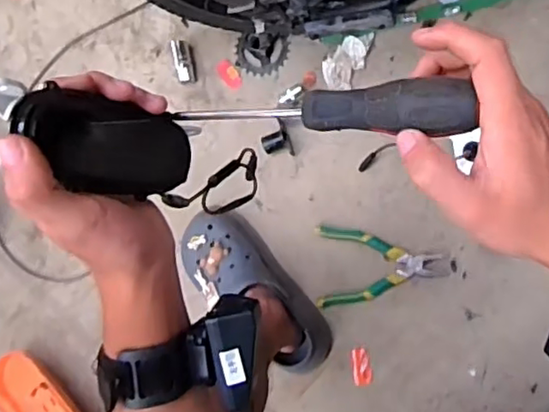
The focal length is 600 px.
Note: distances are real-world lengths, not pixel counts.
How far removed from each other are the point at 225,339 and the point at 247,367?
2.6cm

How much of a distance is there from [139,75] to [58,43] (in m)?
0.163

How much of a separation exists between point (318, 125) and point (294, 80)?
602mm

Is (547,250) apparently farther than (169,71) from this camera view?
No

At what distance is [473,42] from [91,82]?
213 mm

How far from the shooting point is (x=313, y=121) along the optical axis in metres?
0.350

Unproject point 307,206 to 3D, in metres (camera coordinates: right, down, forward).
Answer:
(0.053, -0.001, 0.917)

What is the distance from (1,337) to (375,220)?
63.7 cm

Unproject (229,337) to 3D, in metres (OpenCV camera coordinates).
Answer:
(-0.026, 0.081, 0.391)

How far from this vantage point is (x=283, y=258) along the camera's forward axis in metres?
0.930

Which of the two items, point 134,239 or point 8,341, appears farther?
point 8,341

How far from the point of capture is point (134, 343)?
0.384 meters

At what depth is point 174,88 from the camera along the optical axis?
3.242 feet

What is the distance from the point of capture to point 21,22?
42.52 inches

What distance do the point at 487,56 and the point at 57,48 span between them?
92.0cm

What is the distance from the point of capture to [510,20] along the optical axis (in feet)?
2.702

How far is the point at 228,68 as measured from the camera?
96.2cm

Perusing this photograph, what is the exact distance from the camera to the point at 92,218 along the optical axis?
33.2cm

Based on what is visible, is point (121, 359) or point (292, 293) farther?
point (292, 293)

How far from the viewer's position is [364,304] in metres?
0.872

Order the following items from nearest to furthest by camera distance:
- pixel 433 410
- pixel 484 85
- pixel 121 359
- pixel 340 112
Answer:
pixel 484 85, pixel 340 112, pixel 121 359, pixel 433 410

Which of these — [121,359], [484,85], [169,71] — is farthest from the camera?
[169,71]

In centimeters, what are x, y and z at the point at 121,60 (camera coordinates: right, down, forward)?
(-24.9, -24.3, 102.7)
